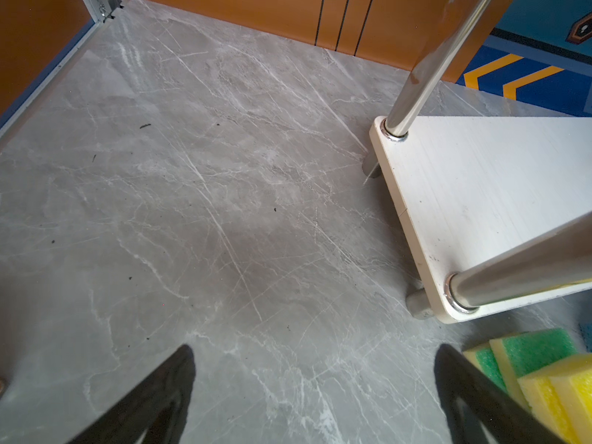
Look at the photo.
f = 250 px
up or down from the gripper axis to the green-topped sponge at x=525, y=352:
down
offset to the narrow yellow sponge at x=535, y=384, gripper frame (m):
0.164 right, 0.097 down and 0.049 forward
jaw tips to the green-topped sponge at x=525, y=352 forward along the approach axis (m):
0.076
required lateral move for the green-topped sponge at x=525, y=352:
right
